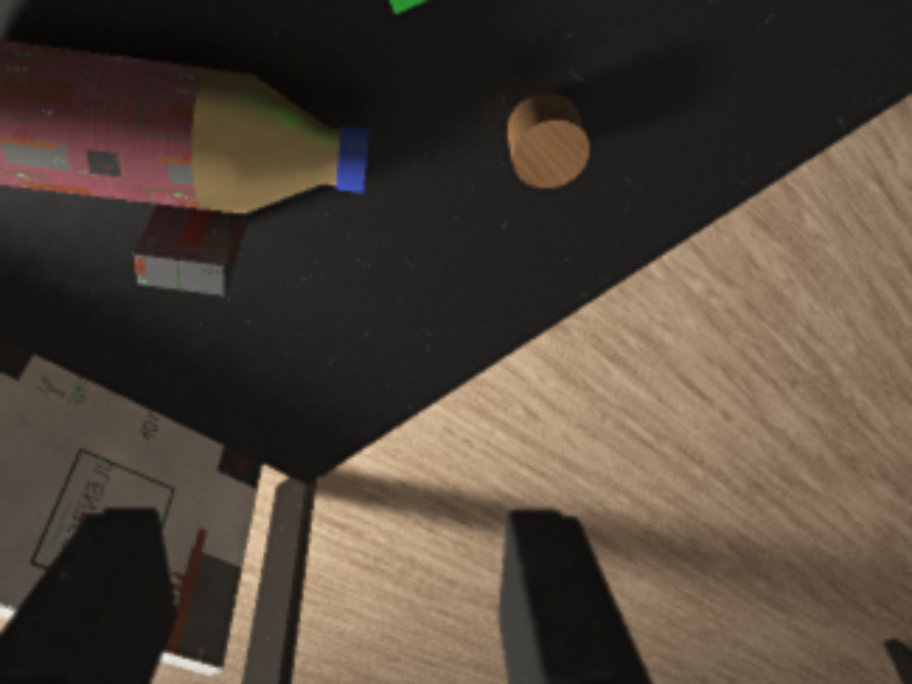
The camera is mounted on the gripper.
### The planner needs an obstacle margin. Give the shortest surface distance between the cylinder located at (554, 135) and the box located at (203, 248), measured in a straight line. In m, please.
0.15

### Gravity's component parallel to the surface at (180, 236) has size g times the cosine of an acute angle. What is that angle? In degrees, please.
0

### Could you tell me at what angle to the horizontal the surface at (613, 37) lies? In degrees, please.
0

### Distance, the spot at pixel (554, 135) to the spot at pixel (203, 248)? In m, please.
0.18

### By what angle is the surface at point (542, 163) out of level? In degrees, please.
0

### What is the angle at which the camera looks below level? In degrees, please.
45

